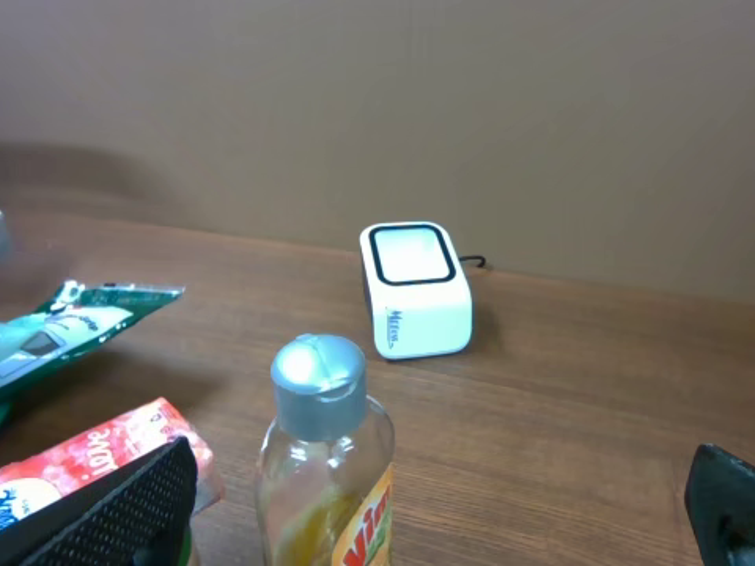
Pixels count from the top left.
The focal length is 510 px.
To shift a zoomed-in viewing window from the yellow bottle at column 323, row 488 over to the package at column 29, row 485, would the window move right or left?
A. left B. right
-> A. left
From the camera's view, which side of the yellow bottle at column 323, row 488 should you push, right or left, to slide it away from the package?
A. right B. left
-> B. left
